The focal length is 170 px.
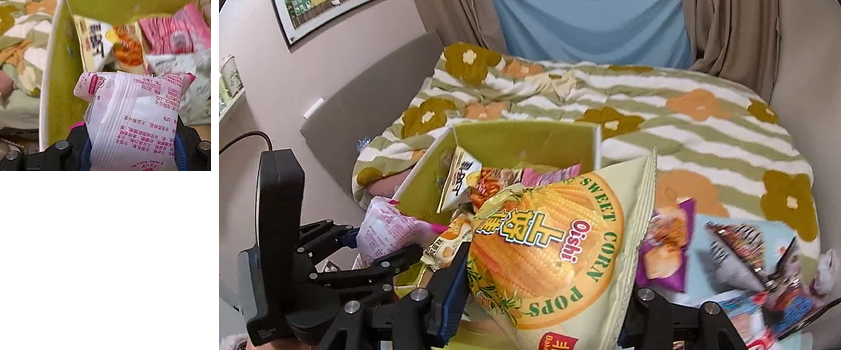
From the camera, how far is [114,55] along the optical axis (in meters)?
0.251

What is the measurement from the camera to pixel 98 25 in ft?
0.842

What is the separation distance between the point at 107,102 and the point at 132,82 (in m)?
0.016

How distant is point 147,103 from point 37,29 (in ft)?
2.203

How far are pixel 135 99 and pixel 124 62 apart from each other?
6.89 inches

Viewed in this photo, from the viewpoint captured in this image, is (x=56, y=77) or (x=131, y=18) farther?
(x=131, y=18)

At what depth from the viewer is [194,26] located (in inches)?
9.49

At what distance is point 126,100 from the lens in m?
0.086

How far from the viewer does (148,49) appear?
1.033 ft

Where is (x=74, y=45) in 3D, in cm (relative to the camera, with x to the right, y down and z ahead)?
(-5.1, -6.4, 27.4)

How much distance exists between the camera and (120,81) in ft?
0.292

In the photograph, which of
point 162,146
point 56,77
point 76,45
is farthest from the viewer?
point 76,45

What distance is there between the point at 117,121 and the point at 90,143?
20 millimetres

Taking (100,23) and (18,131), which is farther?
(18,131)

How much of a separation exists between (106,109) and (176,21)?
0.218m

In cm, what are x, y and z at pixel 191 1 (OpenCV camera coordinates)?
(15.5, -15.6, 26.7)

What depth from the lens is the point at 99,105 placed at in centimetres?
8.9

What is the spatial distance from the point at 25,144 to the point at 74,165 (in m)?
1.107

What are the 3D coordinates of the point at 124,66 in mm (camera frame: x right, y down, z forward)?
(28, -29, 256)

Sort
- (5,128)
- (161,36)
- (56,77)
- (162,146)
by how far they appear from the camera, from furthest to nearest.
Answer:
(5,128)
(161,36)
(56,77)
(162,146)

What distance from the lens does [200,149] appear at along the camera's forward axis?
6.8cm

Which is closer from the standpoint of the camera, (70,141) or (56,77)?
(70,141)

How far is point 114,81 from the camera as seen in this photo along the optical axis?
0.294 ft
